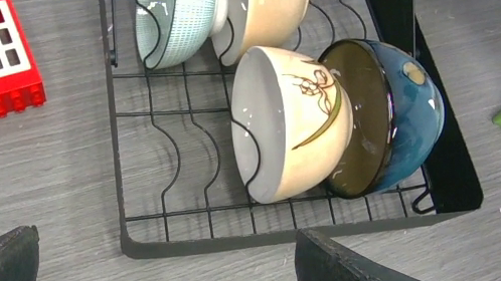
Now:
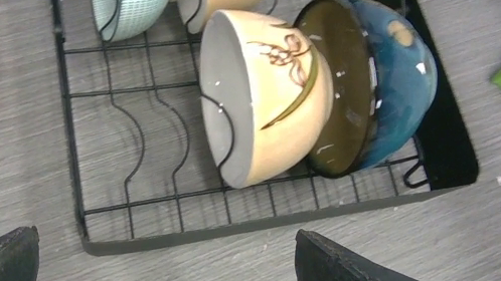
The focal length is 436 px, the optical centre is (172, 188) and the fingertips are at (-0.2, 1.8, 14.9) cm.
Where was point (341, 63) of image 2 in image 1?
[358, 98]
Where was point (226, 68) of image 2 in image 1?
[256, 97]
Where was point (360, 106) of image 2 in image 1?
[376, 136]
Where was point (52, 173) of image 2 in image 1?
[95, 183]
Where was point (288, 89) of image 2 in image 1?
[316, 116]
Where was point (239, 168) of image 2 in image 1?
[265, 186]
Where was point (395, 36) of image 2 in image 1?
[409, 75]
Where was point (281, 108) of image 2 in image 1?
[309, 132]
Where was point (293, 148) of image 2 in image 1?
[317, 168]
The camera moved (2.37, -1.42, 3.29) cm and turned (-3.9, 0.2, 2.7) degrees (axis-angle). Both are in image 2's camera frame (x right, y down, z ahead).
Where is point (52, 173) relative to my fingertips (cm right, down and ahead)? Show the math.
Match in image 1: (95, 183)
Lens distortion: small
With the camera's turn undone = (95, 183) rotated by (3.9, -0.2, -2.7) degrees = (92, 157)
Shift in x = 92 - 52 = 40 px
Pixels from centre = 92 - 172 = -80 px
Depth = (focal length * move right - pixels from centre * move ahead) / shift = (436 * 2.37 - (-80) * 3.29) / 40 = (1033.32 - (-263.2)) / 40 = 1296.52 / 40 = 32.4 cm
Right of the camera = (x - centre x) * depth / focal length = (52 - 172) * 32.4 / 436 = -8.9 cm
Down from the camera = (y - centre y) * depth / focal length = (173 - 188) * 32.4 / 436 = -1.1 cm
From the fingertips = (right, down, depth) - fingertips = (-8.9, -1.1, 32.4) - (-0.2, 1.8, 14.9) = (-8.7, -2.9, 17.5) cm
Between the fingers? no
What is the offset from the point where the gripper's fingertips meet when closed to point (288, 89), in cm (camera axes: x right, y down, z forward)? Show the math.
Match in image 1: (316, 116)
Lens distortion: small
With the camera's turn undone = (316, 116) rotated by (3.9, -0.2, -2.7) degrees = (312, 78)
Shift in x = 312 - 288 = 24 px
Pixels from centre = 312 - 172 = 140 px
Depth = (focal length * move right - pixels from centre * move ahead) / shift = (436 * 2.37 - 140 * 3.29) / 24 = (1033.32 - 460.6) / 24 = 572.72 / 24 = 23.9 cm
Right of the camera = (x - centre x) * depth / focal length = (288 - 172) * 23.9 / 436 = 6.4 cm
Down from the camera = (y - centre y) * depth / focal length = (89 - 188) * 23.9 / 436 = -5.4 cm
From the fingertips = (right, down, depth) - fingertips = (6.4, -5.4, 23.9) - (-0.2, 1.8, 14.9) = (6.6, -7.2, 9.0) cm
Between the fingers? no
